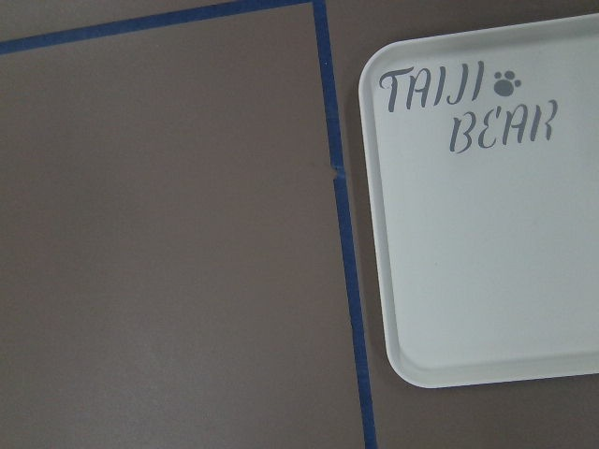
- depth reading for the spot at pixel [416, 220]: 35.1 centimetres.
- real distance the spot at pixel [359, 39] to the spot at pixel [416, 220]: 15.3 centimetres.
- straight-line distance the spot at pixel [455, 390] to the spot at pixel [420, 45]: 27.9 centimetres.
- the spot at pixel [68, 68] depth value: 38.7 centimetres.
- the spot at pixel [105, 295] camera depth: 38.5 centimetres.
